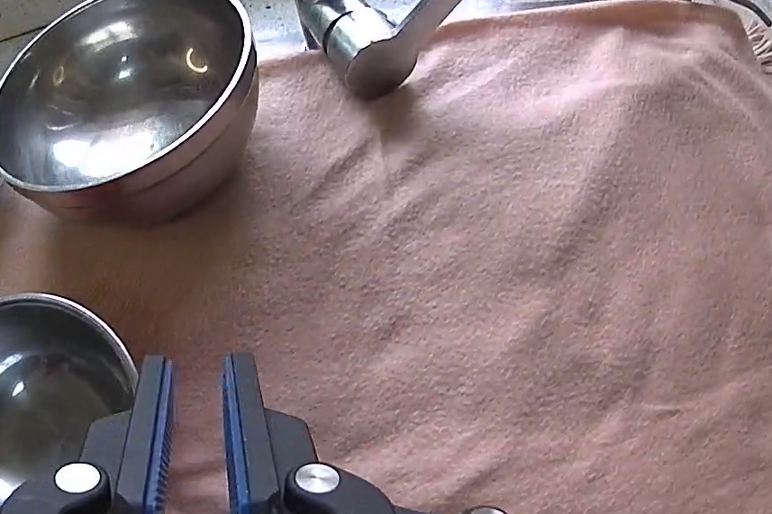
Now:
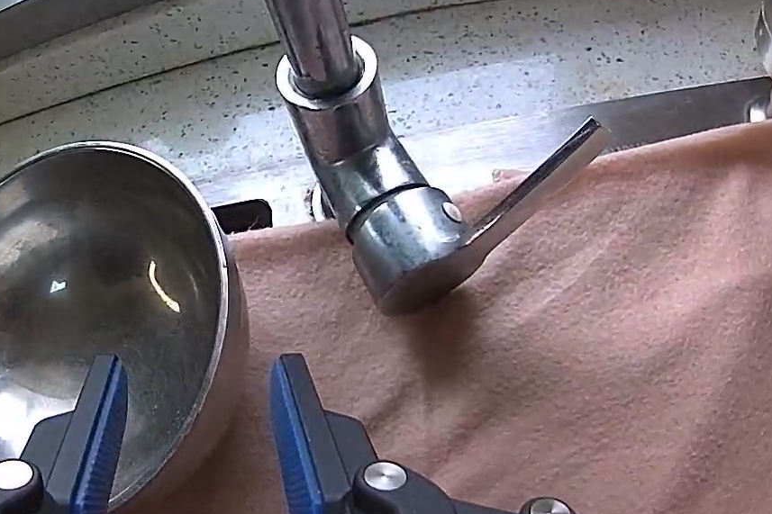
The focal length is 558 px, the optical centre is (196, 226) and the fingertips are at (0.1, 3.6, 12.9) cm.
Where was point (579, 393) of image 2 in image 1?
[495, 143]
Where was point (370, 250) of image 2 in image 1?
[338, 44]
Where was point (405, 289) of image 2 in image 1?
[363, 67]
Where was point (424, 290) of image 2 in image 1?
[376, 74]
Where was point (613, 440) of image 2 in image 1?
[525, 173]
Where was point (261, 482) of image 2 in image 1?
[262, 209]
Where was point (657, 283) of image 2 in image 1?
[550, 87]
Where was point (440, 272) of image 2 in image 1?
[384, 52]
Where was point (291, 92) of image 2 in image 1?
out of view
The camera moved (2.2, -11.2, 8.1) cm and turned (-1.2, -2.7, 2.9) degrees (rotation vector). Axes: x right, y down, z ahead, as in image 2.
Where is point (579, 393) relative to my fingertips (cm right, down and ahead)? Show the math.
Match in image 1: (495, 143)
Lens distortion: too large to triangulate
Depth ≈ 15.6 cm
Right of the camera ≈ 13.5 cm
Down from the camera ≈ 5.9 cm
From the fingertips = (right, down, depth) - fingertips = (13.5, 5.9, 15.6) - (0.1, 3.6, 12.9) = (13.4, 2.3, 2.7) cm
Between the fingers? no
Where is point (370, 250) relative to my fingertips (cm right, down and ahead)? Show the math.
Match in image 1: (338, 44)
Lens distortion: too large to triangulate
Depth ≈ 18.4 cm
Right of the camera ≈ 5.9 cm
Down from the camera ≈ 0.8 cm
From the fingertips = (right, down, depth) - fingertips = (5.9, 0.8, 18.4) - (0.1, 3.6, 12.9) = (5.8, -2.8, 5.5) cm
Between the fingers? no
